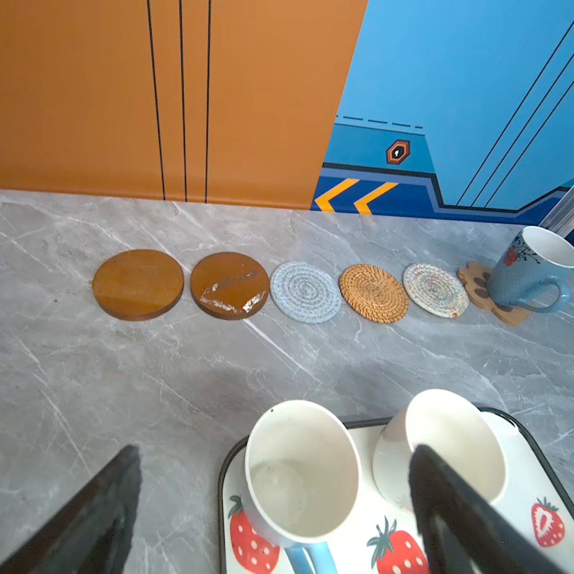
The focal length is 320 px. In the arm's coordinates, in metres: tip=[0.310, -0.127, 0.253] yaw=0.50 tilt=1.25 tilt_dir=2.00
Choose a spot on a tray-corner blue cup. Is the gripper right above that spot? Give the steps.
Tray-corner blue cup: at (301, 477)
Where the gripper would land: (215, 567)
Error right in the image ≈ 0.071 m
Error up in the image ≈ 0.059 m
Image right, in the arm's axes = (cos(yaw), sin(yaw)) = (cos(0.50), sin(0.50)) = (0.878, 0.479)
Image up, in the arm's axes = (-sin(yaw), cos(yaw)) = (-0.479, 0.878)
Move = error right × image right + error up × image up = 0.071 × (0.878, 0.479) + 0.059 × (-0.479, 0.878) = (0.034, 0.086) m
New position = tip + move = (0.310, -0.127) + (0.034, 0.086) = (0.344, -0.041) m
Distance to move = √(0.034² + 0.086²) = 0.092 m
Lined up (within 0.02 m)? 0.092 ≥ 0.02, so no
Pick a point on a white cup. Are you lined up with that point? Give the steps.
White cup: at (449, 447)
Where the gripper would land: (215, 567)
Error right in the image ≈ 0.198 m
Error up in the image ≈ 0.073 m
Image right, in the arm's axes = (cos(yaw), sin(yaw)) = (cos(0.50), sin(0.50)) = (0.878, 0.479)
Image up, in the arm's axes = (-sin(yaw), cos(yaw)) = (-0.479, 0.878)
Move = error right × image right + error up × image up = 0.198 × (0.878, 0.479) + 0.073 × (-0.479, 0.878) = (0.139, 0.159) m
New position = tip + move = (0.310, -0.127) + (0.139, 0.159) = (0.449, 0.032) m
Distance to move = √(0.139² + 0.159²) = 0.211 m
Lined up (within 0.02 m)? 0.211 ≥ 0.02, so no
